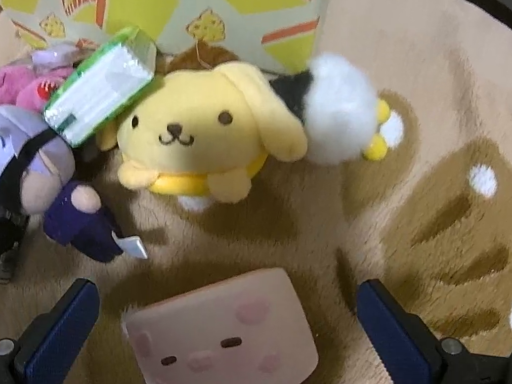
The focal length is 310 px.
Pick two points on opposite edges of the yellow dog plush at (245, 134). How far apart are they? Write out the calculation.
True size ≈ 5.8 cm
Edges: (233, 62), (253, 177)
Size in pixels = √((253 − 233)² + (177 − 62)²) = 117 px
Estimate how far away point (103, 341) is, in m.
0.152
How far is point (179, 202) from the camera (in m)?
0.170
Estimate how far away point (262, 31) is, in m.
0.154
